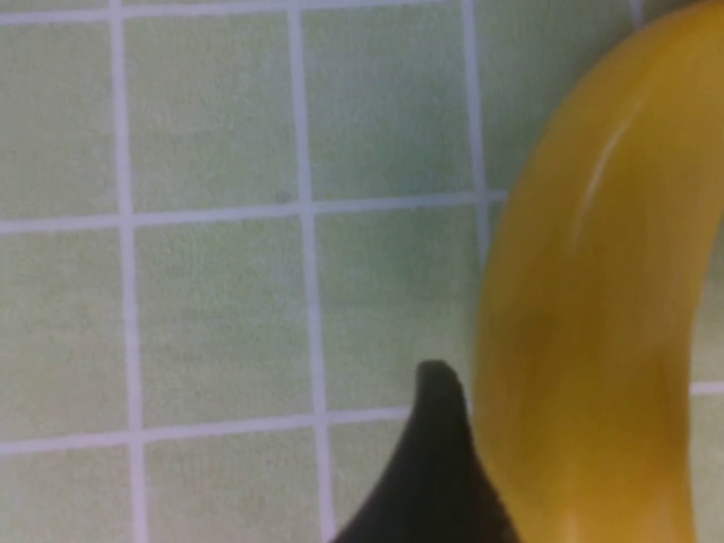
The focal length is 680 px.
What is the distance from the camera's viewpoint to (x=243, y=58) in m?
0.170

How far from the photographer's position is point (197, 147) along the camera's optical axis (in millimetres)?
169

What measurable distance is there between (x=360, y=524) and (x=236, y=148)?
0.119 m

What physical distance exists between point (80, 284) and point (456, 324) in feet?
0.300

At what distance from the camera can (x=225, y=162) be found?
16.9 centimetres

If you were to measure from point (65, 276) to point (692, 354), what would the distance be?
152mm

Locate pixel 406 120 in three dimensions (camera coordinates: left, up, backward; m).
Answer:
(-0.011, 0.041, -0.168)

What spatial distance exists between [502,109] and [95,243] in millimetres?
104

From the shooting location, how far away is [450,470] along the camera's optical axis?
0.263 ft

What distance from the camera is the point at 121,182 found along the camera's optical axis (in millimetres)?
169

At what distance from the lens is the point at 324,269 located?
0.547 ft

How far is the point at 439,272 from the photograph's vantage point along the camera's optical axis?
0.166m

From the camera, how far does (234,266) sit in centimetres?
16.7

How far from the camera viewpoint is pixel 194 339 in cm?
16.6

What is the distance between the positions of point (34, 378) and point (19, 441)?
0.051 feet

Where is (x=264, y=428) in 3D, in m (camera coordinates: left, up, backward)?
(0.023, -0.034, -0.165)

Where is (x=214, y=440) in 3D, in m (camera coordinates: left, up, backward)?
(0.035, -0.037, -0.165)

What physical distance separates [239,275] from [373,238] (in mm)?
34
